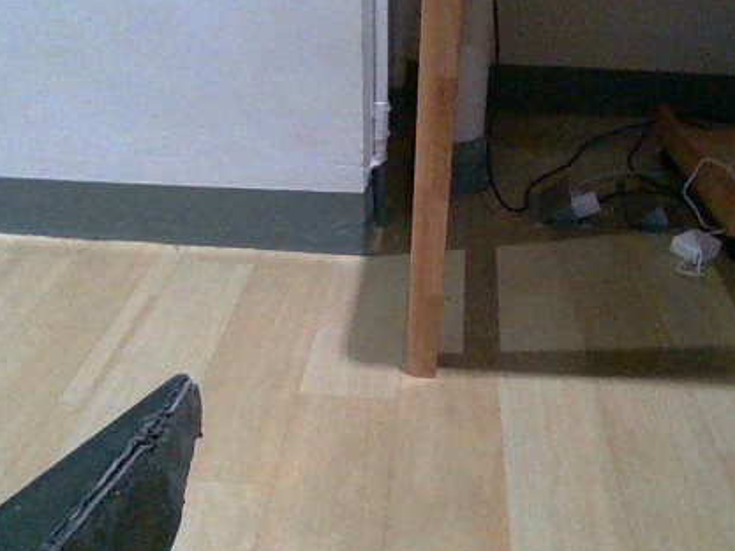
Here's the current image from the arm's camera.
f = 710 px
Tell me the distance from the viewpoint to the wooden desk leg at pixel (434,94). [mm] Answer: 700 millimetres.
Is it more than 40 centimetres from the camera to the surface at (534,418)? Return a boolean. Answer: True
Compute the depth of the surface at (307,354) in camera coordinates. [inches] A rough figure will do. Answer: 37 inches.
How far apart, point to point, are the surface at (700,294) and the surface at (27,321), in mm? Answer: 981 millimetres.
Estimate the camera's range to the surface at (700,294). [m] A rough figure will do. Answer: 1.05 metres.
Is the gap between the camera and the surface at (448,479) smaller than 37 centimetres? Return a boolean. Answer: False
